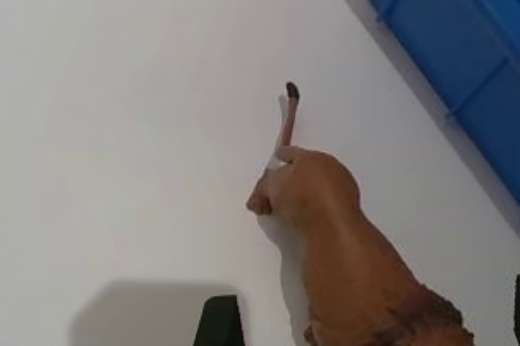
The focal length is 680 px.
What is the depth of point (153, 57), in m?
0.240
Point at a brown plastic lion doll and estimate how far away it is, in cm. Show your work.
Location: (335, 232)
Edge pixels: (305, 316), (395, 250)
Size in pixels = sqrt((395 - 305)**2 + (316 - 250)**2) = 112 px
Physical size ~ 3.1 cm
Depth = focal length * physical size / size in pixels = 680 * 3.1 / 112 = 18.8 cm
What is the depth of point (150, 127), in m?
0.230
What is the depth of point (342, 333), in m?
0.170
